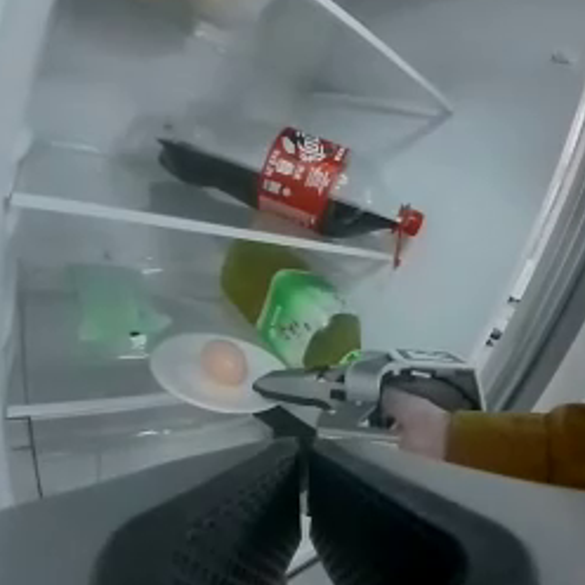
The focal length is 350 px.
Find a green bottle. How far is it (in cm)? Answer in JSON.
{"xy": [305, 324], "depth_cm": 41.1}
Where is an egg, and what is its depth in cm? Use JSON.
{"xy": [222, 362], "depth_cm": 35.5}
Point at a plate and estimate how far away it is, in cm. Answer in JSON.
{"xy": [175, 362], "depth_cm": 35.4}
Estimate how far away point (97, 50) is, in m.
0.37
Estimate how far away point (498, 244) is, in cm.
36.2
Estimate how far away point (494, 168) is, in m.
0.37
